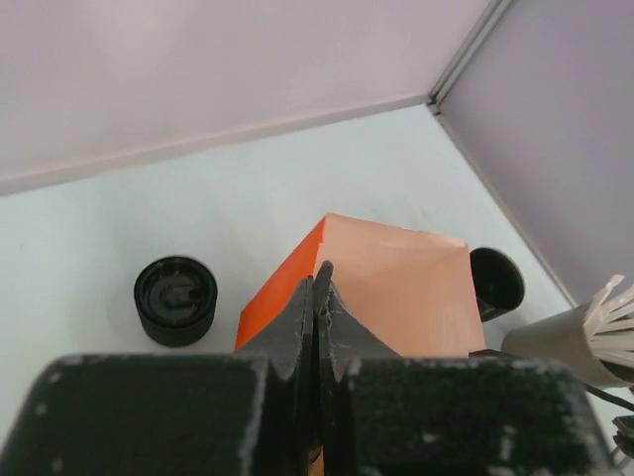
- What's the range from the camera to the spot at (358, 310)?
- The depth is 0.216 m.
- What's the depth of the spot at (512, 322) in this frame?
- The depth is 0.649 m.
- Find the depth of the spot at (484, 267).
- Depth: 0.538 m.
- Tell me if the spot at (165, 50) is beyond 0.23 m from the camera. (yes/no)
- Yes
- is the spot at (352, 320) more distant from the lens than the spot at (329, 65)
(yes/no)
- No
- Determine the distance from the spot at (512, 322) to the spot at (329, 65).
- Just about 0.531 m.
